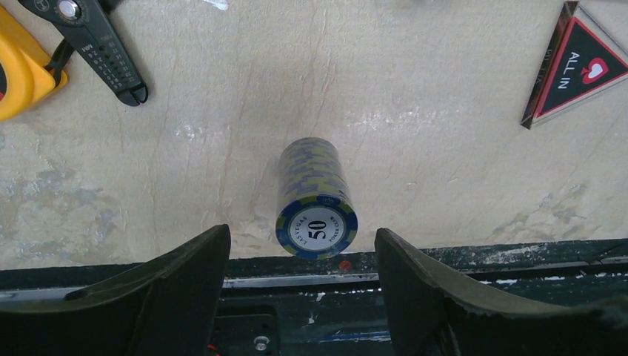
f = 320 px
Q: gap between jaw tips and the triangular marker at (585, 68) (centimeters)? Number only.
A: 19.1
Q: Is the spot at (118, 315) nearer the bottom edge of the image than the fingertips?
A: yes
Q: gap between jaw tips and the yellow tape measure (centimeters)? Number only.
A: 15.2
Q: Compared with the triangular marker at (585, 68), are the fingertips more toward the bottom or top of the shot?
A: bottom
